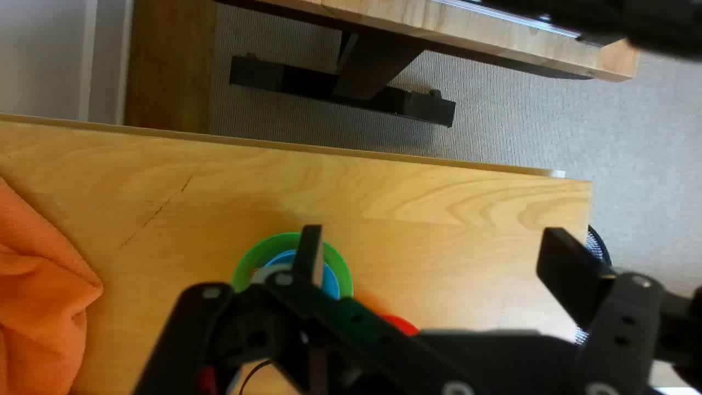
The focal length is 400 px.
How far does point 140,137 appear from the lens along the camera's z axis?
413 mm

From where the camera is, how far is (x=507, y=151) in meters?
1.291

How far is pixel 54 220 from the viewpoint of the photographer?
1.333 ft

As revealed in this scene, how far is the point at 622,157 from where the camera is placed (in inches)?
52.97

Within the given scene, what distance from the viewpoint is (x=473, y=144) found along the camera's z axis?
1273 mm

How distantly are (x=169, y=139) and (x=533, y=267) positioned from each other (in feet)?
1.431

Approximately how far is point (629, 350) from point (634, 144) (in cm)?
156.1

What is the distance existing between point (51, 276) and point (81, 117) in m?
0.736

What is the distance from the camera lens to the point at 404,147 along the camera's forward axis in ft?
4.070

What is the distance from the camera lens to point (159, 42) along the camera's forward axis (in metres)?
1.158

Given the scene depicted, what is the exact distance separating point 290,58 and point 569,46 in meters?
0.867

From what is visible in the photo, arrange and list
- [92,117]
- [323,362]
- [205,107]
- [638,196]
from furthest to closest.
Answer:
1. [638,196]
2. [205,107]
3. [92,117]
4. [323,362]

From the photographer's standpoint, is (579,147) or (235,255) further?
(579,147)

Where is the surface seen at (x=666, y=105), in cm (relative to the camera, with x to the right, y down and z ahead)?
(105.4, -31.4, 135.5)

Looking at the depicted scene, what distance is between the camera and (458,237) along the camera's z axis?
1.530 ft

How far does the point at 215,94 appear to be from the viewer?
3.844 ft

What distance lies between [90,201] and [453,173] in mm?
387

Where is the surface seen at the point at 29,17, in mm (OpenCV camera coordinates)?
(-618, -347, 771)

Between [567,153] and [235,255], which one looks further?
[567,153]

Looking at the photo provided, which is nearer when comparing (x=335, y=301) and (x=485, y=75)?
(x=335, y=301)

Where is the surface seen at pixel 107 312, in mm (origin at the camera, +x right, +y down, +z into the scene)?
(-255, 118, 418)

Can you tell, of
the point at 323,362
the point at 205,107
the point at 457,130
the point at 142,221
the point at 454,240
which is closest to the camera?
the point at 323,362

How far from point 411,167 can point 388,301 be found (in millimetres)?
155
